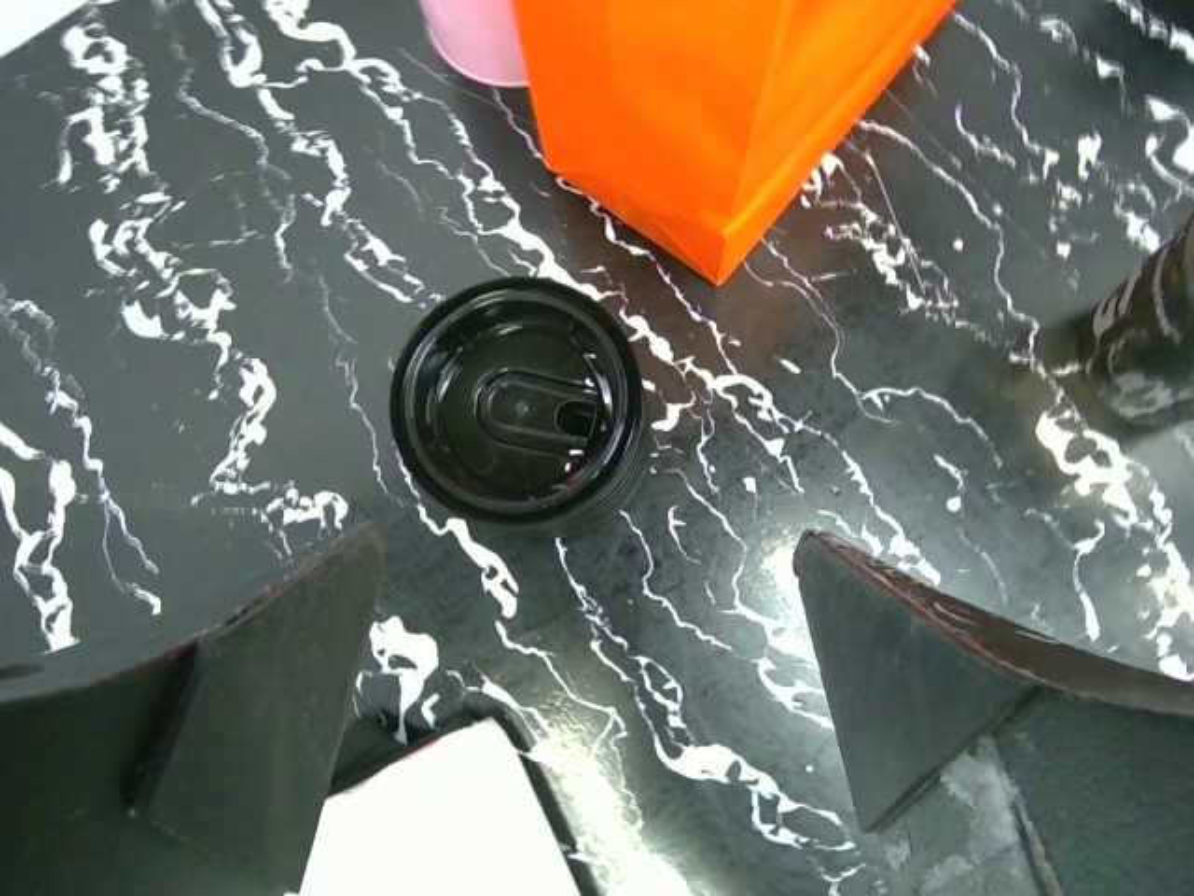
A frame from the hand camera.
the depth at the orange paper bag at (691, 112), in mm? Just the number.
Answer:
244
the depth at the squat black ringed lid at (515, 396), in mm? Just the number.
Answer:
272
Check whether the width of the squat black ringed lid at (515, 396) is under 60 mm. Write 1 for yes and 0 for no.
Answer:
0
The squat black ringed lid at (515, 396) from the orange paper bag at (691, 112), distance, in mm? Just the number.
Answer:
116
